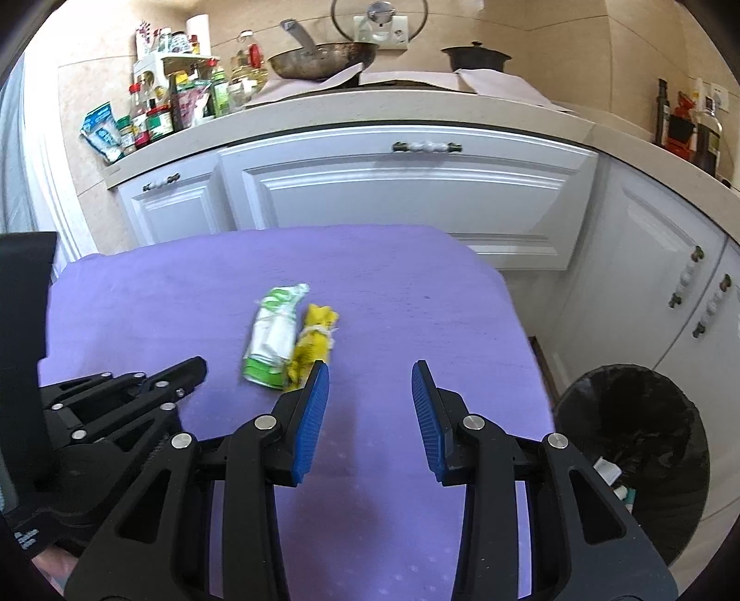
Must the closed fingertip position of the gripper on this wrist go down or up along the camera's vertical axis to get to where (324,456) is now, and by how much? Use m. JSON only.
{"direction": "down", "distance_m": 0.049}

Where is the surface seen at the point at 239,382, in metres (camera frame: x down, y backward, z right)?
(0.057, -0.175, -0.090)

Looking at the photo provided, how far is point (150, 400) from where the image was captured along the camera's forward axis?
0.102m

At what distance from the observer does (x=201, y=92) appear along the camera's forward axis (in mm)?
524

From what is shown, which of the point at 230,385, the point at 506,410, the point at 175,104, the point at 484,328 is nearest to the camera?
the point at 506,410

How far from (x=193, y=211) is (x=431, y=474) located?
68.6cm

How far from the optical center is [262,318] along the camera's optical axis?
19.2 cm

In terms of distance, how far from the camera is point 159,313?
0.235 m

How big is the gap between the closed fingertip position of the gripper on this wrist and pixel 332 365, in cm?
6.2

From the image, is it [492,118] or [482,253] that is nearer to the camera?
[492,118]

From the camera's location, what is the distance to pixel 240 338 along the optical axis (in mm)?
208

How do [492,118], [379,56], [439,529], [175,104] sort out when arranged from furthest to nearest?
[379,56]
[175,104]
[492,118]
[439,529]

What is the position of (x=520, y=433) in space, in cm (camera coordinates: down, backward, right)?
(7.7, -13.5, 8.6)

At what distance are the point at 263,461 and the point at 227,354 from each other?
6.06 inches

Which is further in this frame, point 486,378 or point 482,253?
point 482,253

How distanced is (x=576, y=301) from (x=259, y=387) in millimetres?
735

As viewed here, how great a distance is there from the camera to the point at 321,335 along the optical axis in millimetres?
185

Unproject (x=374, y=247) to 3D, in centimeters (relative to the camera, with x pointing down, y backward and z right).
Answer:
(-5.4, -29.8, 0.4)

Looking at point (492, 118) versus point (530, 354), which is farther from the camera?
point (492, 118)

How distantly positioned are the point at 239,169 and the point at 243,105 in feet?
0.579

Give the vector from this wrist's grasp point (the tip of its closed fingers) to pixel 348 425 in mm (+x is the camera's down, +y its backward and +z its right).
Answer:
(35, -22, -14)

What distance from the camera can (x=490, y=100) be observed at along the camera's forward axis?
39.3 cm

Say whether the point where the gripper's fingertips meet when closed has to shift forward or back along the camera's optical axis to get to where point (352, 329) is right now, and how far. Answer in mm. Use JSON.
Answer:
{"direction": "forward", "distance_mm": 80}

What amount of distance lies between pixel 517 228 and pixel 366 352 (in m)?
0.497

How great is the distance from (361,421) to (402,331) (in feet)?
0.246

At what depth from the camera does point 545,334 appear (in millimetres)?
753

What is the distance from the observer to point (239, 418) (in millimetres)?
154
